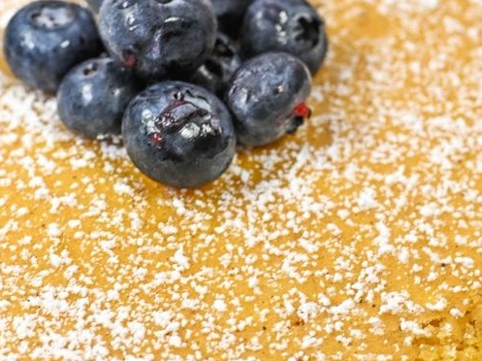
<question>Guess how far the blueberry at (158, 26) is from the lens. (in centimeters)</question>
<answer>26.3 cm</answer>
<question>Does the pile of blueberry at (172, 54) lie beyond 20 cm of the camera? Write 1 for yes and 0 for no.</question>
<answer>1</answer>
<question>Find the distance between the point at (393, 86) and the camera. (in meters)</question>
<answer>0.293 m</answer>
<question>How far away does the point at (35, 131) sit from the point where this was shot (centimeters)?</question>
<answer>28.1 cm</answer>
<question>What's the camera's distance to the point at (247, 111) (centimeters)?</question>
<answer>26.6 cm</answer>
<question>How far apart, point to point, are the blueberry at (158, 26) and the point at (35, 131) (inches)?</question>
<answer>1.1 in</answer>
